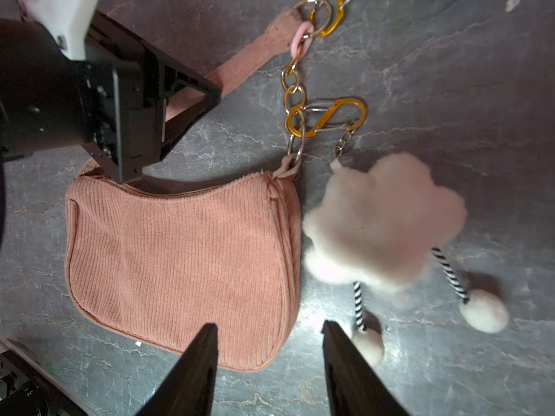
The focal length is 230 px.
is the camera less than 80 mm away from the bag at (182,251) nope
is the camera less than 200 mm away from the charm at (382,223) yep
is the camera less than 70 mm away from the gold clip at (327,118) nope
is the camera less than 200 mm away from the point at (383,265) yep
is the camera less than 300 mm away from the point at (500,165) yep
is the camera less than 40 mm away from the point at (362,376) nope
